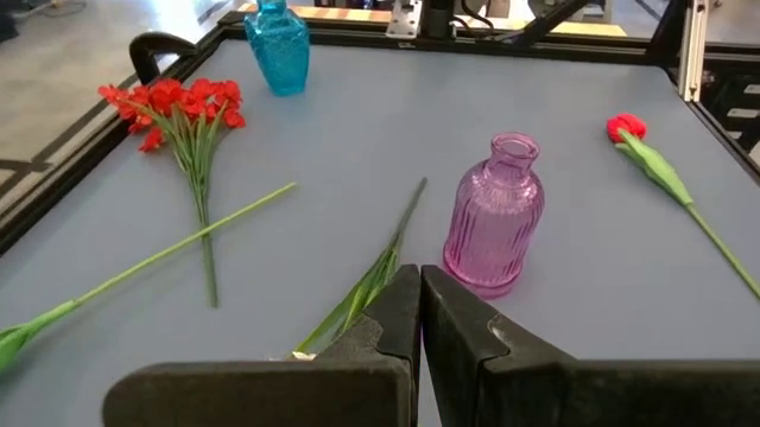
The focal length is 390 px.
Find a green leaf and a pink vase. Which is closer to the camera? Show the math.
Green leaf: pixel (658, 170), depth ≈ 40.7 cm
Pink vase: pixel (500, 193), depth ≈ 25.7 cm
Depths: 25.7 < 40.7
Closer: pink vase
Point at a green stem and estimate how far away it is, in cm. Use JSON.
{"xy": [738, 266], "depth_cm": 33.8}
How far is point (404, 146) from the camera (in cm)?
45.9
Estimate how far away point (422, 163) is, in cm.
43.7
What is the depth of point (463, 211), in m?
0.276
